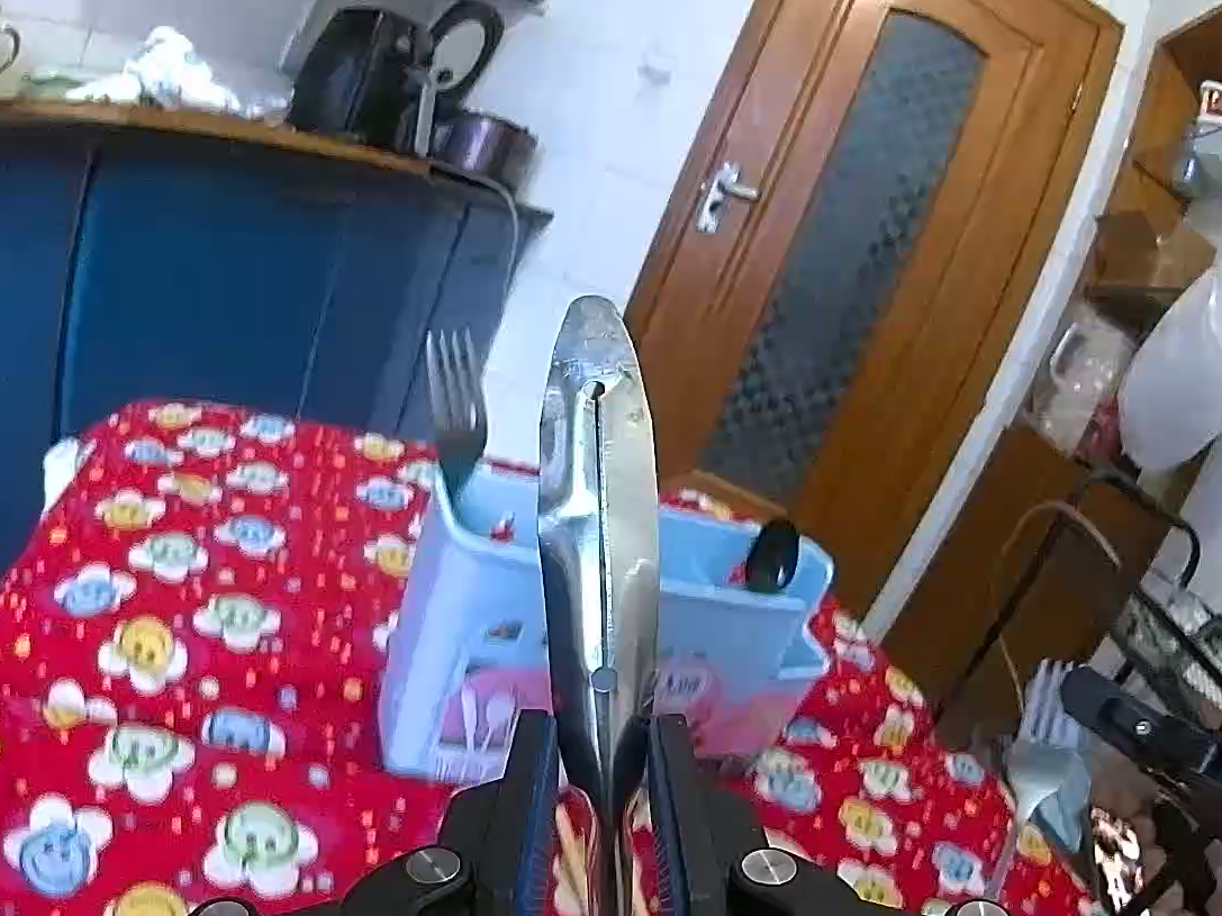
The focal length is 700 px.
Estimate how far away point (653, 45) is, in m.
1.333
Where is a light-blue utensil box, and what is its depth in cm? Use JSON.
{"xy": [739, 663], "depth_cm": 27.7}
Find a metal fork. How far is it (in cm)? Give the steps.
Location: (452, 369)
Endpoints: (450, 332), (465, 484)
Apparent span = √((465 − 450)² + (484 − 332)²) = 153 px
Physical span ≈ 5.7 cm
Depth = focal length × physical span / apparent span = 700 × 5.7 / 153 = 26.1 cm
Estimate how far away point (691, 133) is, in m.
1.402
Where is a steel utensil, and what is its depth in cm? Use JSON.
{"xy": [596, 490], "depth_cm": 12.3}
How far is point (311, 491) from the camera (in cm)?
41.4
